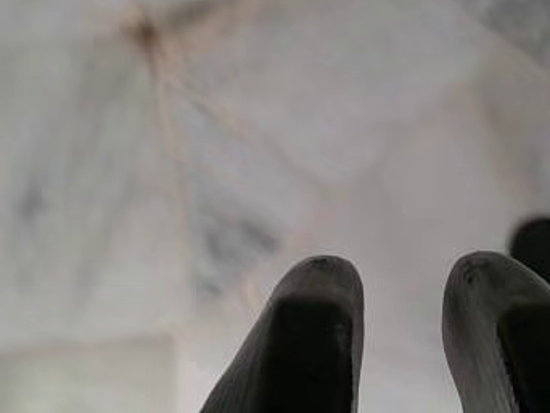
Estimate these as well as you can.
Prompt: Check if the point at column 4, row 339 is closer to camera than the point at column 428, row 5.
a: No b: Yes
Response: a

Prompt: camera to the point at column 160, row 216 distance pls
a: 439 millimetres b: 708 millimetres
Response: b

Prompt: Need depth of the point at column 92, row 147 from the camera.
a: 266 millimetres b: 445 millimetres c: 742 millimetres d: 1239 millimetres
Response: c

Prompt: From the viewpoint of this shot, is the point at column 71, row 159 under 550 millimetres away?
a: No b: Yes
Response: a

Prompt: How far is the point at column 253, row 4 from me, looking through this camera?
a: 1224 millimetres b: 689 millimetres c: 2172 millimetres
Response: b

